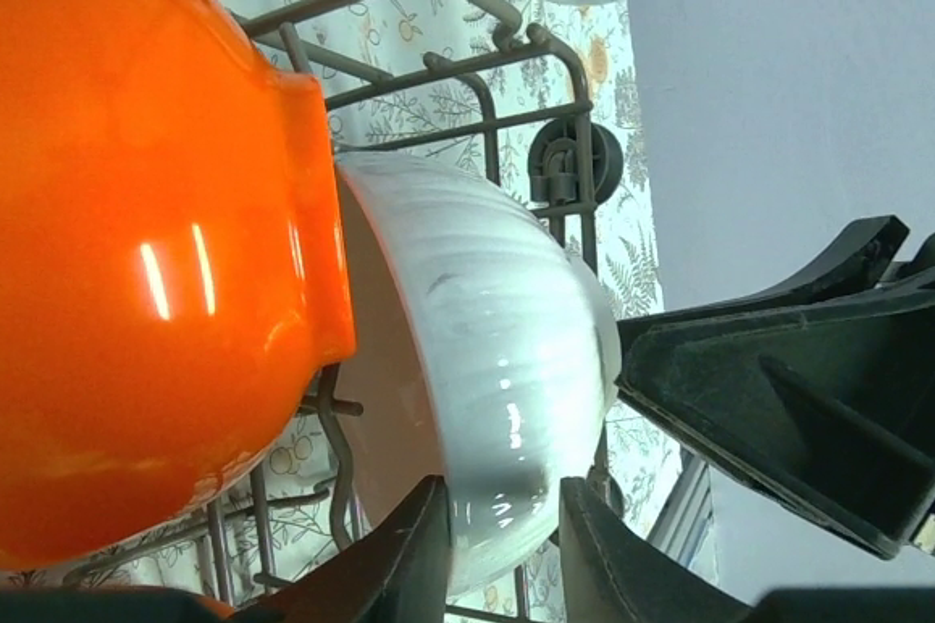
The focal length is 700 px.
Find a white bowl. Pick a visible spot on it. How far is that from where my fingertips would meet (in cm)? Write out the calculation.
Where the fingertips would meet: pixel (508, 482), depth ≈ 14.9 cm
White bowl: pixel (478, 375), depth ≈ 13.3 cm
Forward = object depth - fingertip depth = 13.3 - 14.9 = -1.6 cm
Right of the fingertips ≈ -0.5 cm
Down from the fingertips ≈ -2.2 cm
Straight-line distance = √(forward² + right² + down²) = √((-1.6)² + (-0.5)² + (-2.2)²) = 2.8 cm
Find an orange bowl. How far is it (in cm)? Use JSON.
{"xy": [94, 313], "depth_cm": 8.5}
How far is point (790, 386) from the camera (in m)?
0.171
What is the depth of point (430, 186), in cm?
14.1
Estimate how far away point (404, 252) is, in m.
0.128
